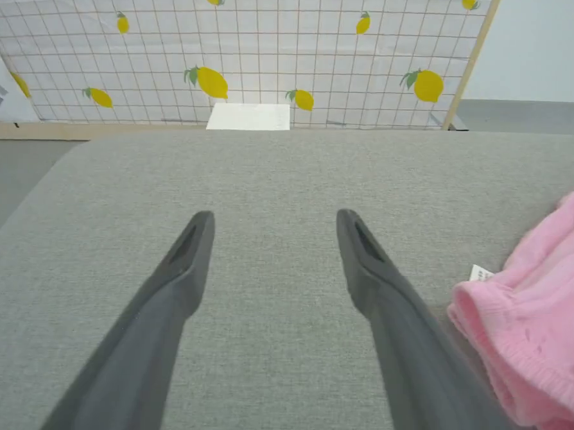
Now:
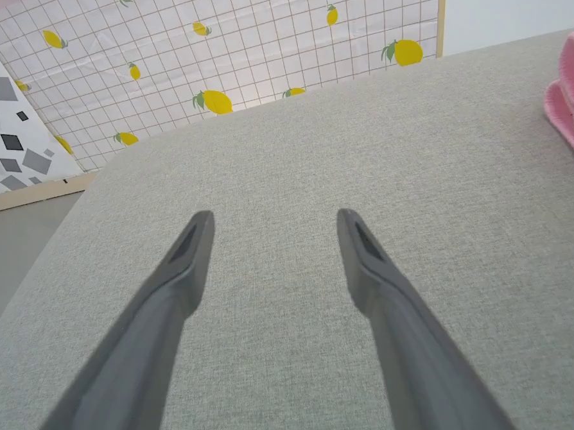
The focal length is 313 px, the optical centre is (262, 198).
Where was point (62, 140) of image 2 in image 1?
[20, 80]
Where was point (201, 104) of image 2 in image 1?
[193, 80]
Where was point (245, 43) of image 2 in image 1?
[260, 27]
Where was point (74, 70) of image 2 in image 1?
[48, 3]
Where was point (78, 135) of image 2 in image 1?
[40, 78]
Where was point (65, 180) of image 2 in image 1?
[16, 123]
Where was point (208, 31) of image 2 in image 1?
[221, 1]
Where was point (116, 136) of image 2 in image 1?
[86, 90]
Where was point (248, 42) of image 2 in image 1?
[263, 26]
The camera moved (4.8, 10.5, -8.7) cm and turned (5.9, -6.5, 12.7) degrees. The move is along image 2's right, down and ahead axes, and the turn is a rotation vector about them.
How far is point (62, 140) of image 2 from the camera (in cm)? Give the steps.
In image 1: (20, 80)
Lens distortion: too large to triangulate
Depth by eye ~ 108.5 cm
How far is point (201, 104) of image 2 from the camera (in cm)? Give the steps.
In image 1: (193, 80)
Lens distortion: small
Without the rotation = (193, 80) rotated by (-5.9, 6.5, -12.7) degrees = (211, 131)
Parallax in y = 131 - 104 = 27 px
Pixels from centre = 131 - 198 = -67 px
Depth = (focal length * move down - pixels from centre * move ahead) / parallax = (313 * 10.5 - (-67) * (-8.7)) / 27 = (3286.5 - 582.9) / 27 = 2703.6 / 27 = 100.1 cm
